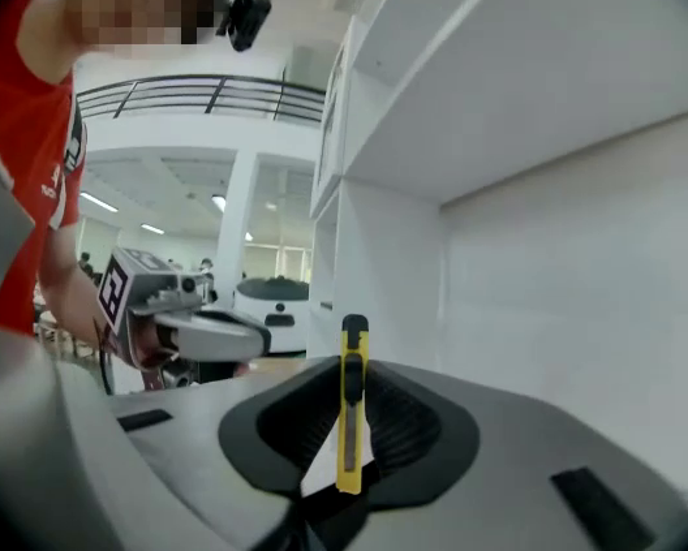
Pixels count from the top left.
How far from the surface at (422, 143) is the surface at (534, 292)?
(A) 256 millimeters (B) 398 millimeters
(A)
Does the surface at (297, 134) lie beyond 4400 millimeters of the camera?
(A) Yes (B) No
(B)
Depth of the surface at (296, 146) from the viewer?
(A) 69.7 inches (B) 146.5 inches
(A)
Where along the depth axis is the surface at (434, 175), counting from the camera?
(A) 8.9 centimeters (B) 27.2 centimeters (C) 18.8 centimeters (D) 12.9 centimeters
(B)
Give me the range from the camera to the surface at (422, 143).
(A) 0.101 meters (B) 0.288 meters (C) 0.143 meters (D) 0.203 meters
(D)
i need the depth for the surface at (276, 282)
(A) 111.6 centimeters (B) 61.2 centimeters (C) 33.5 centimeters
(A)
